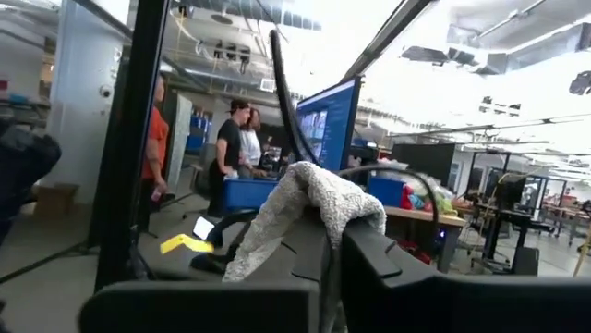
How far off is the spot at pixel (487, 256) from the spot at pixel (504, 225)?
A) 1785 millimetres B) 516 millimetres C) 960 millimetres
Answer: B)
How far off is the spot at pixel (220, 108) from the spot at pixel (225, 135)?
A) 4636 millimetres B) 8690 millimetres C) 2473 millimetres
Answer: C)
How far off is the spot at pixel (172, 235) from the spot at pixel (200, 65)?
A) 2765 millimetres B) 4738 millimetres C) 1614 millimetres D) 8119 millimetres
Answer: B)
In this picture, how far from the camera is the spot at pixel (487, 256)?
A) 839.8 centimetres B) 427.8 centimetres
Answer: B)
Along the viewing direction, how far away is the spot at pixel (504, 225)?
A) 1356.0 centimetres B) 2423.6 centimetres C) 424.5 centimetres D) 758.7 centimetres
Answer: C)
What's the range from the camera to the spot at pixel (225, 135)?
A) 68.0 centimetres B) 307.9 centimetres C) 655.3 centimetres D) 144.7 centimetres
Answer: B)
